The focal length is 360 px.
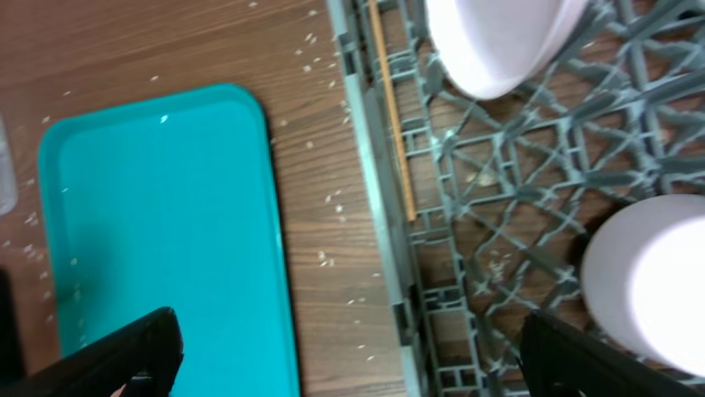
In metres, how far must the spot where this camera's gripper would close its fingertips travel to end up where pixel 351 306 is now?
0.27

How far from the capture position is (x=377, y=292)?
0.35 metres

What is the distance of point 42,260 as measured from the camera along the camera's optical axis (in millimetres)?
453

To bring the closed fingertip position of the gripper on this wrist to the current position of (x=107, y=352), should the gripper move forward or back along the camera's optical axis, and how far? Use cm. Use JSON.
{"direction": "back", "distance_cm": 2.6}

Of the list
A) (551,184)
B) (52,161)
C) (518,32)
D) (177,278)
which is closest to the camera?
(518,32)

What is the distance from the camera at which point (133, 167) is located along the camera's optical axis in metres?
0.41

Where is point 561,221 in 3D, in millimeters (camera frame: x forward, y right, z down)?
(299, 178, 20)

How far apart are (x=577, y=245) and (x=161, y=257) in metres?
0.42

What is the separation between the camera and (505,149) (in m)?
0.30

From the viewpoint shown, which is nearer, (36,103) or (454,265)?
(454,265)

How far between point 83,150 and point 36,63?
13.4cm

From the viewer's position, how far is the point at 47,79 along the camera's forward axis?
44.2 cm

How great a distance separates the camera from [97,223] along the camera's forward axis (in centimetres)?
42.6

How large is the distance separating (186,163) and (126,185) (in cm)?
8.7

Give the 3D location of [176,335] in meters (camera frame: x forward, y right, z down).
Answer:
(0.094, -0.045, 0.036)

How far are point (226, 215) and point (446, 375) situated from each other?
269mm

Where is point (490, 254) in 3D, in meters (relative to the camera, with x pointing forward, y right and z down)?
(0.321, 0.127, 0.051)

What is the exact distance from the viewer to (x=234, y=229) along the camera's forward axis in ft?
1.25

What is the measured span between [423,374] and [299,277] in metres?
0.16

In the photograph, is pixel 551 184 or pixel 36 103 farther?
pixel 36 103

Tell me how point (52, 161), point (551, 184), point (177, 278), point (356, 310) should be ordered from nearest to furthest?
point (551, 184) < point (356, 310) < point (177, 278) < point (52, 161)

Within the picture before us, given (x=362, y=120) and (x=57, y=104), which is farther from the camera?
(x=57, y=104)

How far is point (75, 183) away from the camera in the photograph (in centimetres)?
43.2

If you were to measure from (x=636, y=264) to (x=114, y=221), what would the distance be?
498 mm

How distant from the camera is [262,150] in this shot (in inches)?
14.36

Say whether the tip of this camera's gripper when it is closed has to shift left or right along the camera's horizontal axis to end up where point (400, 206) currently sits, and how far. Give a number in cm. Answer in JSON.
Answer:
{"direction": "right", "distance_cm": 4.3}

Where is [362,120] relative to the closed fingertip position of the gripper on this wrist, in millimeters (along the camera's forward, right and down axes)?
(149, 9, -87)
